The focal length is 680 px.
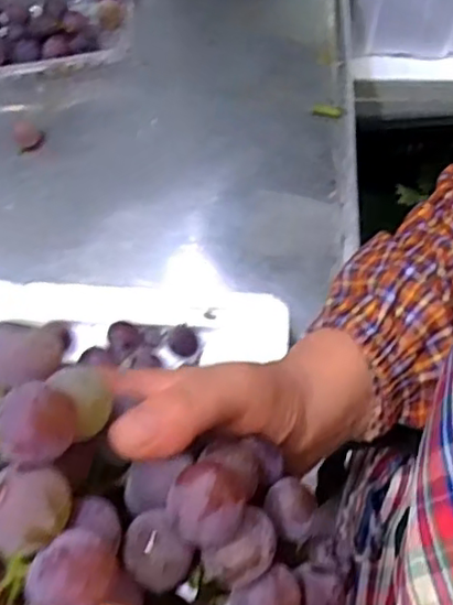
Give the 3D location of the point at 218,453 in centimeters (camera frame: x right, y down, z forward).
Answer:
(-0.2, 5.5, 25.9)

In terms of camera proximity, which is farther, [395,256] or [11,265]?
[11,265]

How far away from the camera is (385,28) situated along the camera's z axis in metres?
0.76

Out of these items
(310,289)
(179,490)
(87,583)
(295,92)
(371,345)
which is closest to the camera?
(87,583)

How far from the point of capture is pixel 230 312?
1.701ft

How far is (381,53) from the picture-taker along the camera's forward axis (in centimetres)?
79.7

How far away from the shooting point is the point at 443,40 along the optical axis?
775mm

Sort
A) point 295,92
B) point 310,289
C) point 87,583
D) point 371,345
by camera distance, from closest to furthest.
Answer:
1. point 87,583
2. point 371,345
3. point 310,289
4. point 295,92

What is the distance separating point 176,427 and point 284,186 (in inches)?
14.53

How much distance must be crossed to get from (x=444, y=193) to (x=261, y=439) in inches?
7.55

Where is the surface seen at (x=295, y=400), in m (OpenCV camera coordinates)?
(0.031, 0.042, 0.300)

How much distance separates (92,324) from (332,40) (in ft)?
1.16

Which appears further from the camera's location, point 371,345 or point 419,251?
point 419,251

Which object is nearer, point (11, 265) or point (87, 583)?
point (87, 583)

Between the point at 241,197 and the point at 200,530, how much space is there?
0.39m

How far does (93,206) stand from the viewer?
599mm

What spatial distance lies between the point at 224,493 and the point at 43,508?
5.5cm

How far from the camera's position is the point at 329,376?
0.33 m

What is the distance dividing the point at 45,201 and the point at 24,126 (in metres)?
0.07

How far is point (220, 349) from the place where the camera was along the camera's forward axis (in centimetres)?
51.6

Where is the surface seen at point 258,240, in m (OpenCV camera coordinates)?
(0.027, -0.052, 0.572)

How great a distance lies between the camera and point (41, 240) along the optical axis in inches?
23.52

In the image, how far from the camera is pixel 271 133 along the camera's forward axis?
0.61 metres
